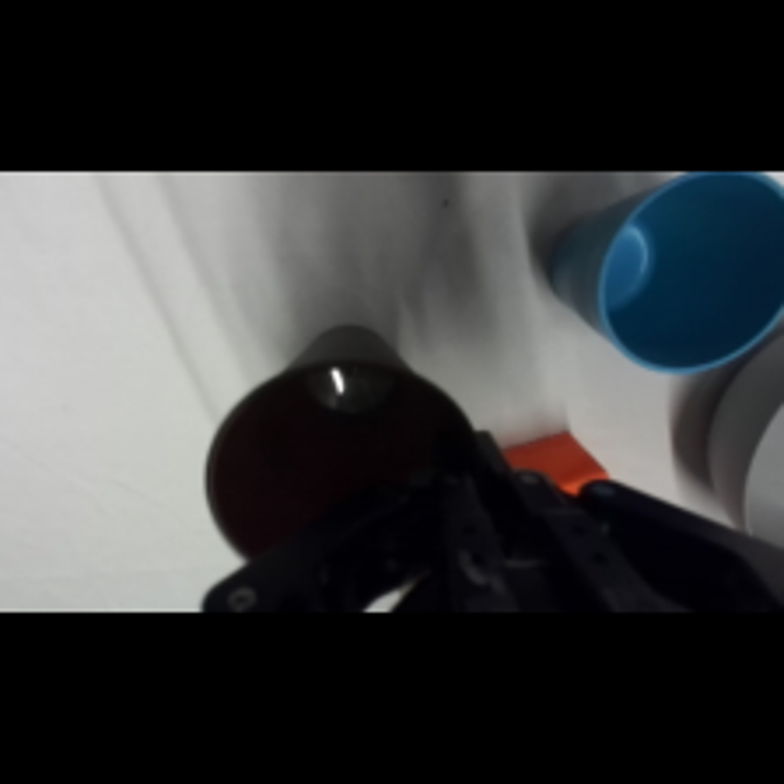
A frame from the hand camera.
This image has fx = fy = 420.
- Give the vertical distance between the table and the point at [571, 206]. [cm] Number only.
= 0.0
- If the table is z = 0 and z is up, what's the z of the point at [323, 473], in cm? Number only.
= 5.4
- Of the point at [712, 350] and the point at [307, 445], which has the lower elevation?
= point at [307, 445]
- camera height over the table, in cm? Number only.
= 24.8
